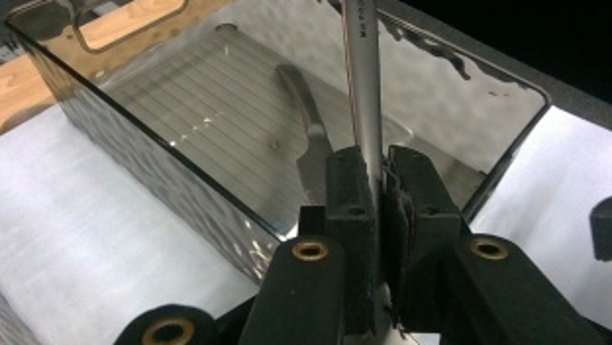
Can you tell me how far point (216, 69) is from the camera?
1.091 feet

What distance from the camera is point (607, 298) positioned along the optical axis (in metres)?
0.223

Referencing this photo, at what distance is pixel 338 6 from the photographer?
0.271 m

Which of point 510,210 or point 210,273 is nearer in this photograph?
point 210,273

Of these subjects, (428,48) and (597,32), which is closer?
(428,48)

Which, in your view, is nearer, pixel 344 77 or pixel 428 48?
pixel 428 48

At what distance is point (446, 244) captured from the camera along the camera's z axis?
75 mm

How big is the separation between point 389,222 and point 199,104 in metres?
0.244

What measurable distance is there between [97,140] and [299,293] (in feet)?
0.837

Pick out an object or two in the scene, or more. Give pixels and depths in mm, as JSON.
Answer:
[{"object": "bin", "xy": [163, 163], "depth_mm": 204}]

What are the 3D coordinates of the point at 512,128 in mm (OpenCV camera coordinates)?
(119, -25, 237)

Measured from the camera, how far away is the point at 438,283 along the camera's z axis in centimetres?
7.5

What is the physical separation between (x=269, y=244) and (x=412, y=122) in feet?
0.533

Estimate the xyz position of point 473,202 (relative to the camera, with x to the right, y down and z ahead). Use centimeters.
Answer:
(6.8, 1.2, 16.9)

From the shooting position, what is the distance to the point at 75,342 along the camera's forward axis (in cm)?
21.2

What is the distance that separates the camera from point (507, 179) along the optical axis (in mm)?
272

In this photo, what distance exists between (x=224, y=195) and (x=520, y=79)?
0.532 feet

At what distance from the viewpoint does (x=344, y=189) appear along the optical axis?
0.088 metres
